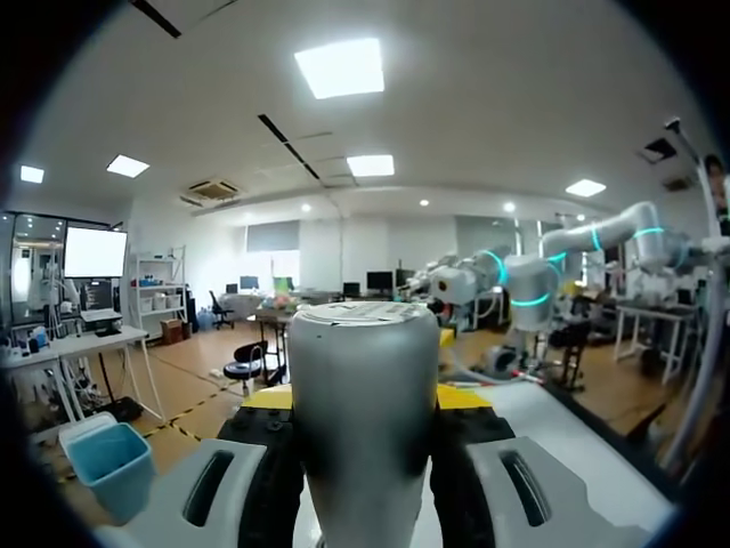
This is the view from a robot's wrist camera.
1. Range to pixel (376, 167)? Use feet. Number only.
10.1
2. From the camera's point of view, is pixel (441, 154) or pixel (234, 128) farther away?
pixel (441, 154)
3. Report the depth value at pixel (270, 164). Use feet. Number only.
9.3
